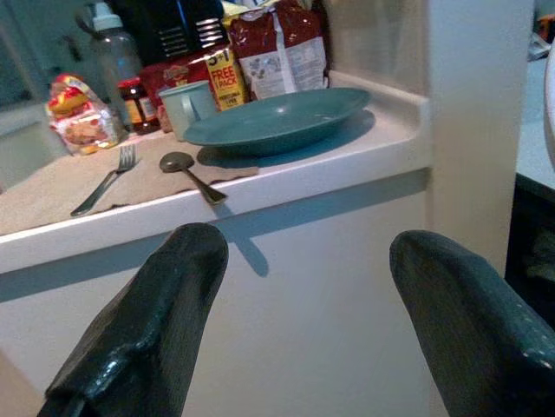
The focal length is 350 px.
<question>Pixel 51,284 nearer to the lens than pixel 88,120? Answer yes or no.</question>
<answer>yes</answer>
<question>I want to know how far pixel 92,19 is from the camera. Report lengths in millimetres. Use a full sentence.</question>
<answer>In camera coordinates, pixel 92,19 has a depth of 694mm.</answer>
<question>Is pixel 349,144 further away from the camera than pixel 449,261? Answer yes or no.</question>
<answer>yes</answer>
<question>What is the distance between the camera and pixel 265,206 in millimetres? Use a full sentence.</question>
<answer>From the lens, pixel 265,206 is about 368mm away.</answer>
<question>Depth of pixel 277,59 from the viewer in millimetres? Use a full sentence.</question>
<answer>Pixel 277,59 has a depth from the camera of 623mm.</answer>
